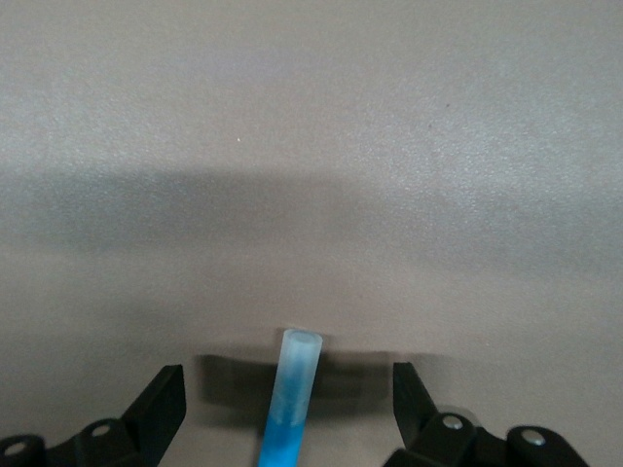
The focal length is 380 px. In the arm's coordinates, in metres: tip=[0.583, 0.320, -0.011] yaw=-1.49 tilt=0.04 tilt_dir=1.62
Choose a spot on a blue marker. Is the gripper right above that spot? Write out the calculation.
Blue marker: at (290, 398)
Where the gripper would land: (288, 372)
Offset right in the picture ≈ 0.002 m
Offset up in the picture ≈ -0.003 m
Picture right, in the arm's axes = (cos(yaw), sin(yaw)) = (cos(-1.49), sin(-1.49)) = (0.081, -0.997)
Picture up, in the arm's axes = (-sin(yaw), cos(yaw)) = (0.997, 0.081)
Move = offset right × picture right + offset up × picture up = 0.002 × (0.081, -0.997) + (-0.003) × (0.997, 0.081) = (-0.003, -0.002) m
New position = tip + move = (0.583, 0.320) + (-0.003, -0.002) = (0.580, 0.318) m
Distance to move = √((-0.003)² + (-0.002)²) = 0.004 m
Lined up (within 0.02 m)? 0.004 < 0.02, so yes
